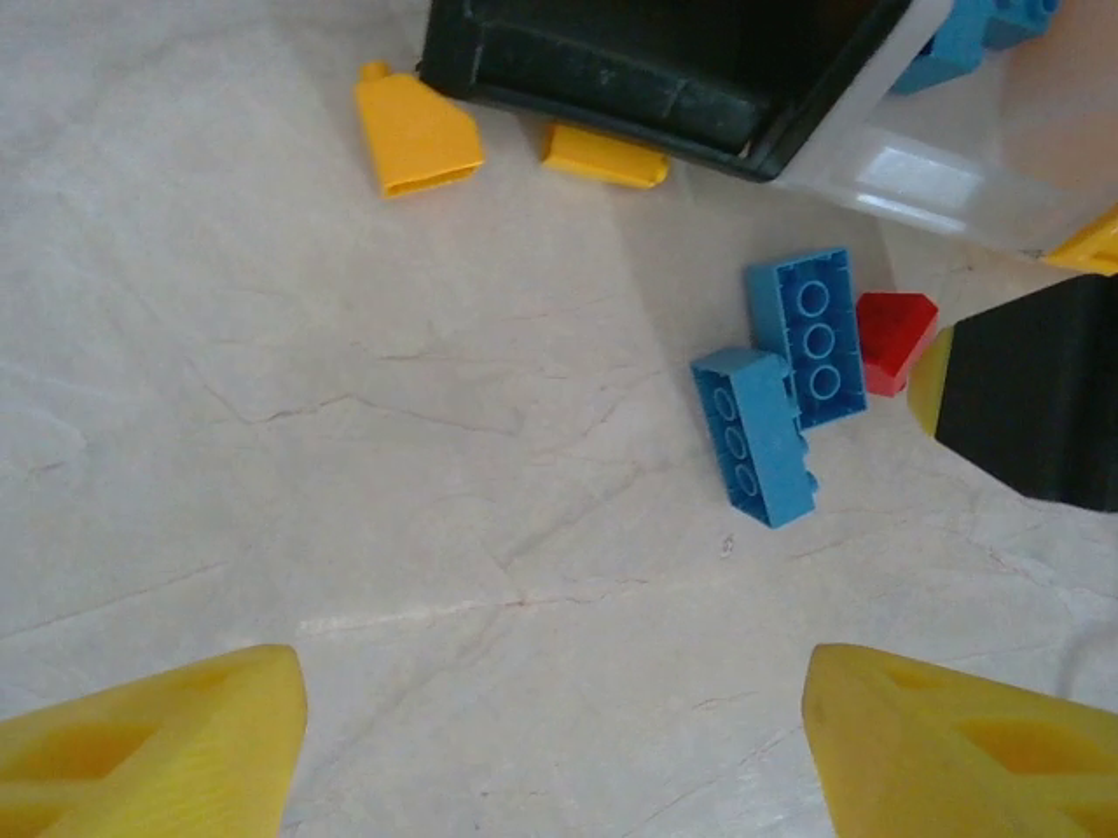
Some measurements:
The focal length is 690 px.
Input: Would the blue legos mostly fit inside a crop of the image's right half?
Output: Yes.
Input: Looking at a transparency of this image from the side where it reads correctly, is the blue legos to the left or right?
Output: Right.
